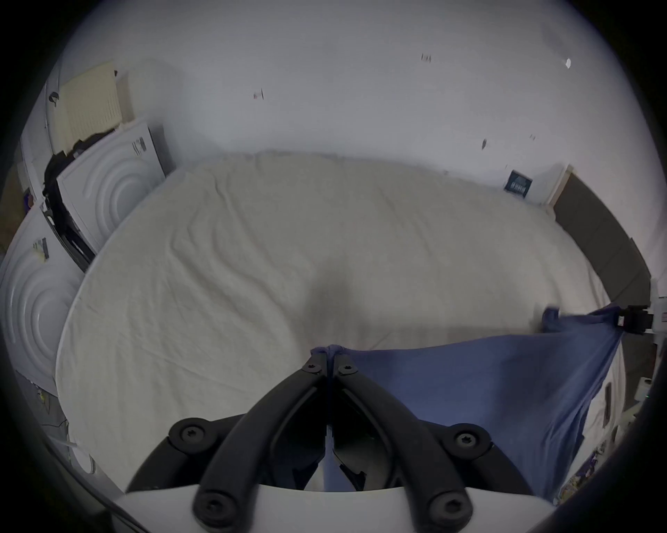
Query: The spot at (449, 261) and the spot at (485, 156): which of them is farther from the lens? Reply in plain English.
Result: The spot at (485, 156) is more distant.
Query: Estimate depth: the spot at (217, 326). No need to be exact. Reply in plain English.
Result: Close to 256 millimeters.
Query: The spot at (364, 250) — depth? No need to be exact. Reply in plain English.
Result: Approximately 364 millimeters.
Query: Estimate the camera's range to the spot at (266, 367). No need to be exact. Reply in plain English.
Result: About 228 millimeters from the camera.
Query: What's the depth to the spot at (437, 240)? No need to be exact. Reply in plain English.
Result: Roughly 396 millimeters from the viewpoint.
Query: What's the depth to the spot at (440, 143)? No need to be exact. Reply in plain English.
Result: Depth: 648 millimeters.
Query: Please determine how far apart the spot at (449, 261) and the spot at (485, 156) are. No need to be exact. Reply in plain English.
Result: Just about 725 millimeters.
